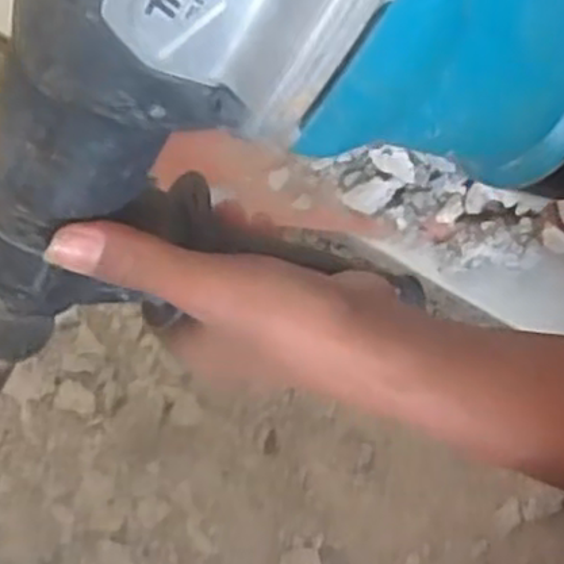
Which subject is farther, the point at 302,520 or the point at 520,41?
the point at 302,520

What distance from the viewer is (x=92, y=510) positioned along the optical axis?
593mm

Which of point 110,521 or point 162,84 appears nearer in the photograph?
point 162,84

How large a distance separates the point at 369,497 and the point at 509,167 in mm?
320

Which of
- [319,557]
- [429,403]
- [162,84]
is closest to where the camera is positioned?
[162,84]

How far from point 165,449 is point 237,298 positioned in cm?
30.7

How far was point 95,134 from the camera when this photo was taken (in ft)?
0.98

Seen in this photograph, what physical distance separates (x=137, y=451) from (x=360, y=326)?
316 millimetres

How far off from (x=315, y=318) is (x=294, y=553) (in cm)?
30.4

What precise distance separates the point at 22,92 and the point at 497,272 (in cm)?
37.6

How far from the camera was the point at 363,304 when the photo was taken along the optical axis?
0.34 m

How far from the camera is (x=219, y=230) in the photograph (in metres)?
0.38

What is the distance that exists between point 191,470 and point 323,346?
1.015 feet

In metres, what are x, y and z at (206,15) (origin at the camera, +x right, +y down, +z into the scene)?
(-0.022, -0.078, 0.266)

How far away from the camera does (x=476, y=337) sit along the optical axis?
0.34 metres

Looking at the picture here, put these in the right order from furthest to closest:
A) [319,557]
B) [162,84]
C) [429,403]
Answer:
[319,557] > [429,403] > [162,84]

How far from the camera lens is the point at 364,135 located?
30.5 centimetres

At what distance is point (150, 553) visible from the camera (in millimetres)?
582

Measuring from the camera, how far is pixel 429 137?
316mm

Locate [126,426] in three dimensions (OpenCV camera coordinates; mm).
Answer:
(-104, 98, 601)

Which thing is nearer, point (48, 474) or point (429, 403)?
point (429, 403)

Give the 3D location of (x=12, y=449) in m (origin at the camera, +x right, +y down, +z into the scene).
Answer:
(-0.184, 0.116, 0.617)

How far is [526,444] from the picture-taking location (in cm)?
32.1
